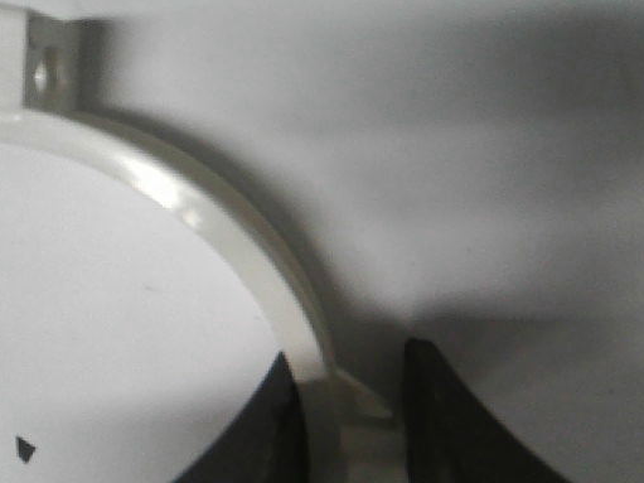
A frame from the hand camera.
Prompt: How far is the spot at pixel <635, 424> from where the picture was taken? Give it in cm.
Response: The depth is 12.7 centimeters.

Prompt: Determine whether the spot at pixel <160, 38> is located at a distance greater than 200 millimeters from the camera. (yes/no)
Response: No

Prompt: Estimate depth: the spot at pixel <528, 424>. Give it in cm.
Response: 12.8 centimeters, roughly.

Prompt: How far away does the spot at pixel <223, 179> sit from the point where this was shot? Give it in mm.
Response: Roughly 121 millimeters.

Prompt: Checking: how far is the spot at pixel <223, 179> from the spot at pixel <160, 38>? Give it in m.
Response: My estimate is 0.028 meters.

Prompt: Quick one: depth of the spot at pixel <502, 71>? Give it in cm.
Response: Close to 11.6 centimeters.

